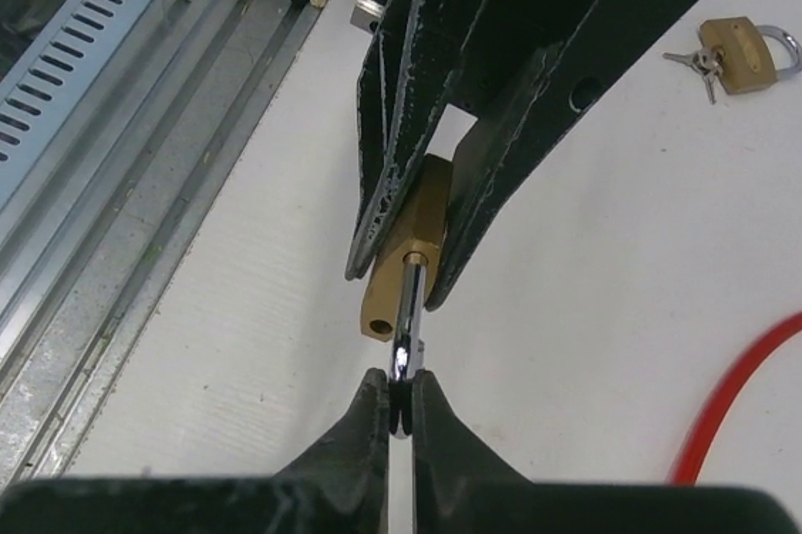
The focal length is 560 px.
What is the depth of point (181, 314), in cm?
29.2
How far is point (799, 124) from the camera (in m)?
0.49
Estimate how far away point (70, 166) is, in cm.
29.8
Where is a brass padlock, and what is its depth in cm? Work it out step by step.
Position in the image: (740, 47)
Endpoints: (738, 17), (770, 83)
Apparent size = √((770 − 738)² + (83 − 17)²) = 73 px
Real size ≈ 6.5 cm
Depth = focal length × real size ÷ apparent size = 560 × 6.5 ÷ 73 = 49.9 cm
